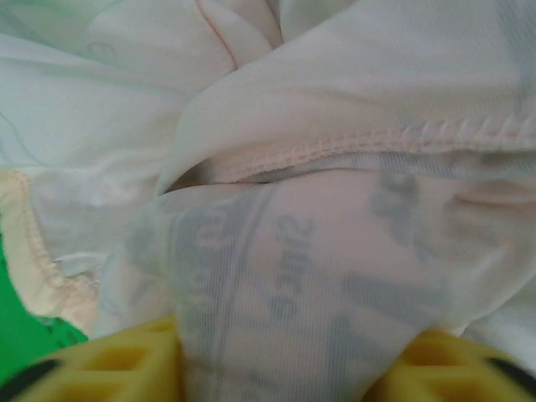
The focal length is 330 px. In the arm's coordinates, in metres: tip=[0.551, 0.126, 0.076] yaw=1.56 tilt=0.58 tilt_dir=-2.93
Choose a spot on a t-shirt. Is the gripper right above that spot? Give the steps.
T-shirt: at (293, 250)
Spot straight below the gripper: (272, 325)
Offset right in the image ≈ 0.009 m
Offset up in the image ≈ 0.022 m
Image right, in the arm's axes = (cos(yaw), sin(yaw)) = (cos(1.56), sin(1.56)) = (0.011, 1.000)
Image up, in the arm's axes = (-sin(yaw), cos(yaw)) = (-1.000, 0.011)
Move = offset right × image right + offset up × image up = 0.009 × (0.011, 1.000) + 0.022 × (-1.000, 0.011) = (-0.022, 0.009) m
Target = tip + move = (0.551, 0.126) + (-0.022, 0.009) = (0.529, 0.135) m
Distance to move = √((-0.022)² + 0.009²) = 0.024 m
Lined up (within 0.02 m)? 0.024 ≥ 0.02, so no
